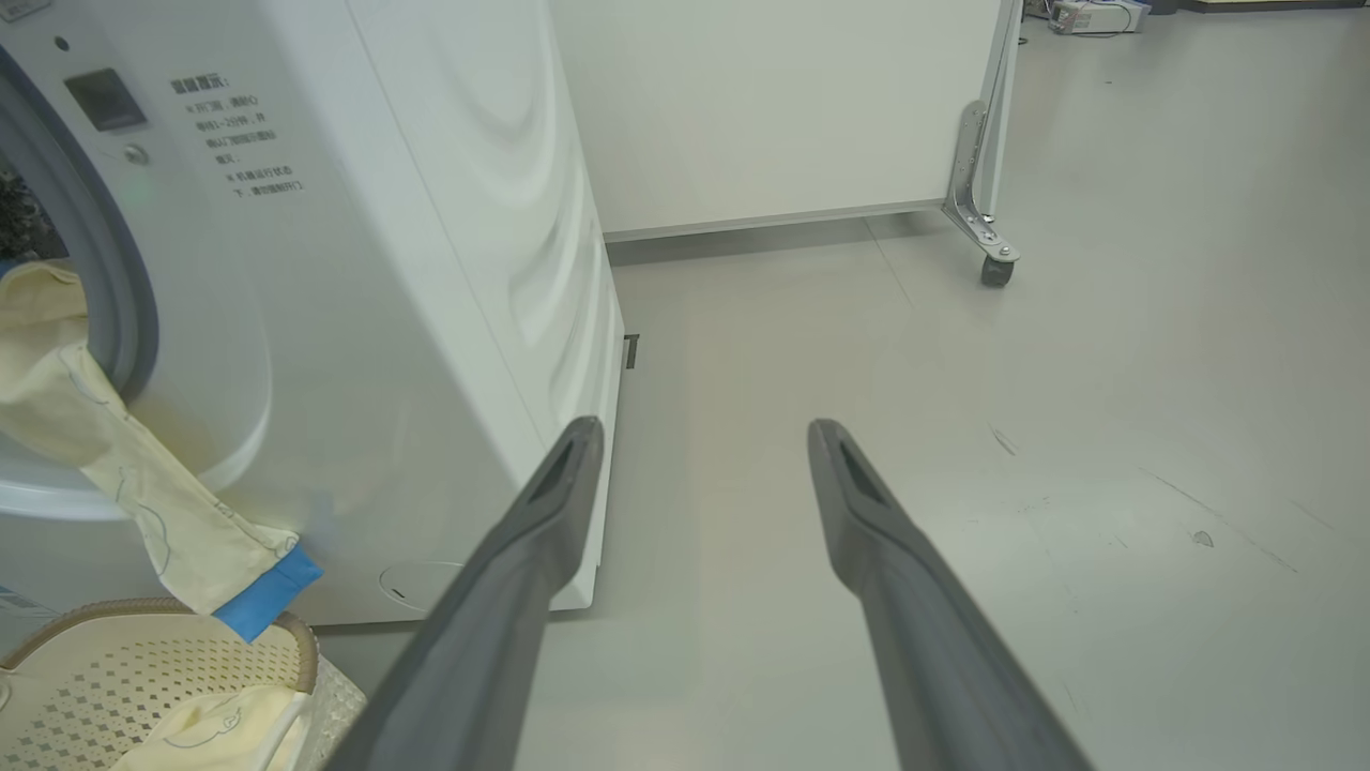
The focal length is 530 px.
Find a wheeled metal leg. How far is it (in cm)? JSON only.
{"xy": [1001, 255], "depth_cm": 77.8}
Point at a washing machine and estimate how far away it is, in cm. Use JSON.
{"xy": [297, 162], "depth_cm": 19.4}
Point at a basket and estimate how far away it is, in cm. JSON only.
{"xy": [125, 656], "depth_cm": 39.8}
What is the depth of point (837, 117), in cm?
77.9
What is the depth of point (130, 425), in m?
0.28
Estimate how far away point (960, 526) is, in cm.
51.9
